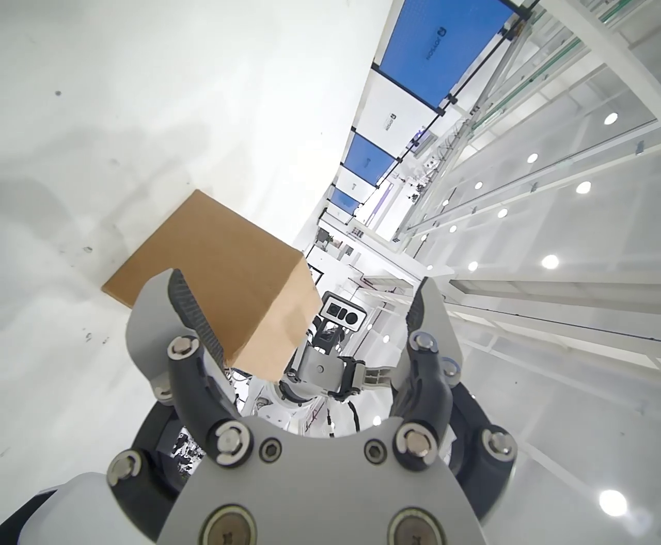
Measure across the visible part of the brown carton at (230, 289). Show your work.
Actual size ≈ 12.6 cm
Endpoints: (148, 239), (304, 334)
Size in the image = sqrt((304 - 148)^2 + (334 - 239)^2) = 183 px
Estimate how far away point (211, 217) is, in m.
0.153
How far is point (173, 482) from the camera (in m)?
0.070
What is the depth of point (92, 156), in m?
0.084
